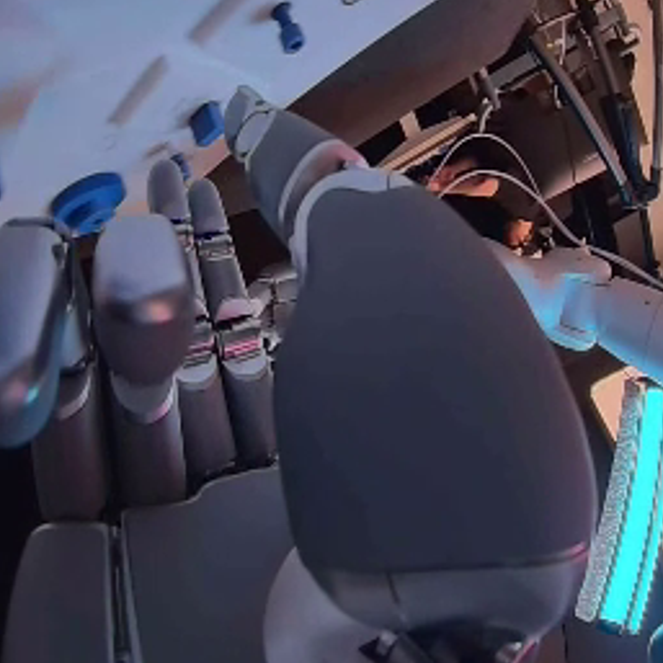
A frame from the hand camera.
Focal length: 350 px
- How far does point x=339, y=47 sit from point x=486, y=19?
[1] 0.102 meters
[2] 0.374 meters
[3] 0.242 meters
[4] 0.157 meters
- [3] 0.242 meters
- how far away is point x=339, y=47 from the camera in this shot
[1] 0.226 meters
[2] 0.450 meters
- [1] 0.226 meters
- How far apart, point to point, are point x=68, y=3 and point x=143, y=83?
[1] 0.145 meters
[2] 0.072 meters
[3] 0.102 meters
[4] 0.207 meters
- [2] 0.072 meters
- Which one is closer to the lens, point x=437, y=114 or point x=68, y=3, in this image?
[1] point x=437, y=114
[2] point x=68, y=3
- [2] point x=68, y=3
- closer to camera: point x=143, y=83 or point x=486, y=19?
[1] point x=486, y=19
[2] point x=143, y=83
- [2] point x=143, y=83
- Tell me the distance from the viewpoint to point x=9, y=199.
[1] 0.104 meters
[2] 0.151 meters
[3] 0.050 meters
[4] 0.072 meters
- [2] 0.151 meters
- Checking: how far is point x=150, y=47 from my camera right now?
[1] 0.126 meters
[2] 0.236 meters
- [1] 0.126 meters
